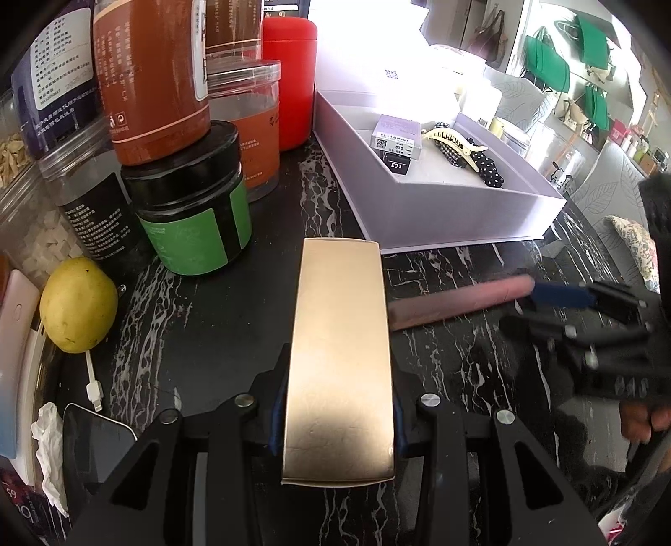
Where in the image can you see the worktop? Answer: x=235, y=319
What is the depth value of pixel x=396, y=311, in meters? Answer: It's roughly 0.140 metres from the lens.
